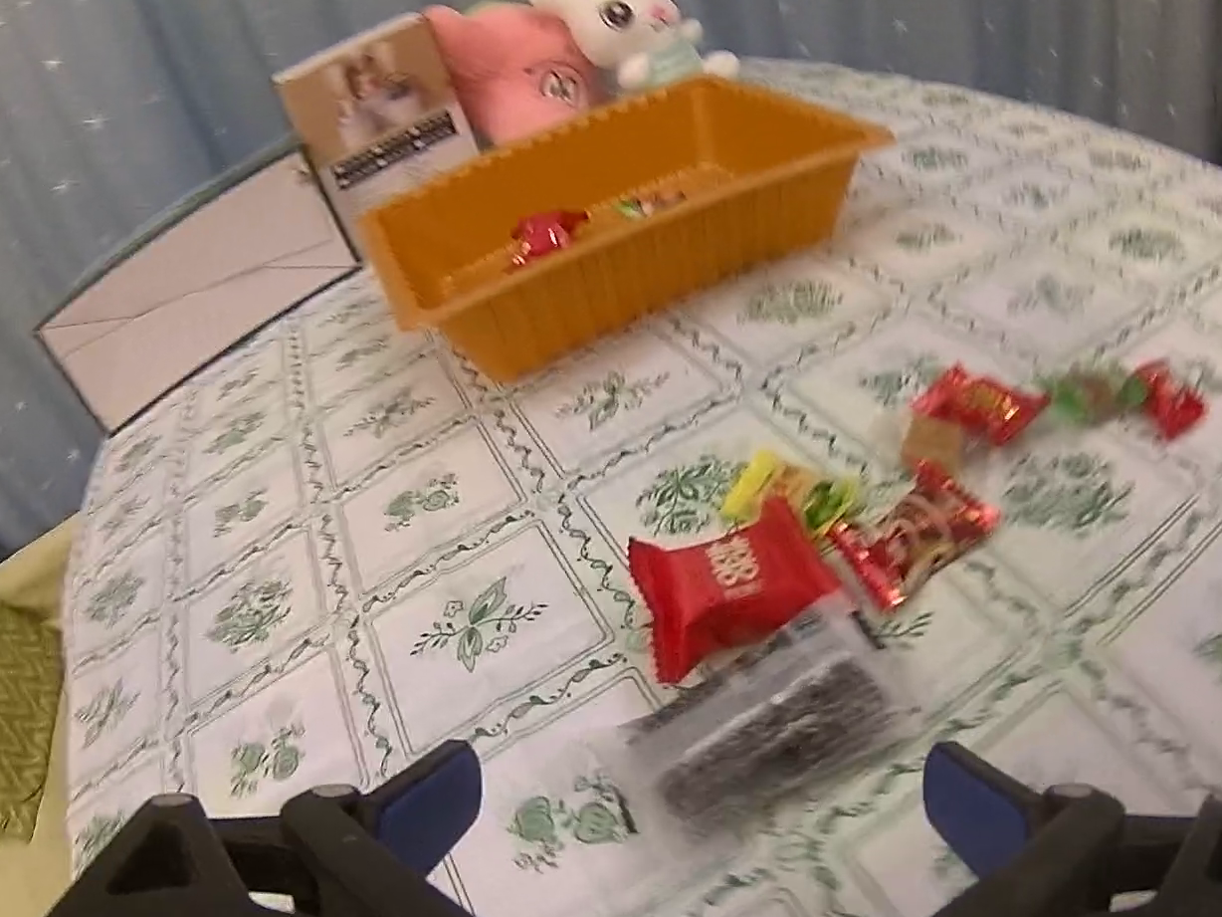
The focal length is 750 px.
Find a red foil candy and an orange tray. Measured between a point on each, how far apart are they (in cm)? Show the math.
Red foil candy: at (721, 593), depth ~ 21.7 cm
Orange tray: at (445, 279), depth ~ 44.8 cm
Difference in the image plane ~ 26.8 cm
Depth difference = 44.8 - 21.7 = 23.1 cm
Total distance = sqrt(difference in the image plane**2 + depth difference**2) = sqrt(26.8**2 + 23.1**2) = 35.4 cm
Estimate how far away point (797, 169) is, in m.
0.32
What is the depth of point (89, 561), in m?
0.36
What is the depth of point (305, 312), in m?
0.50
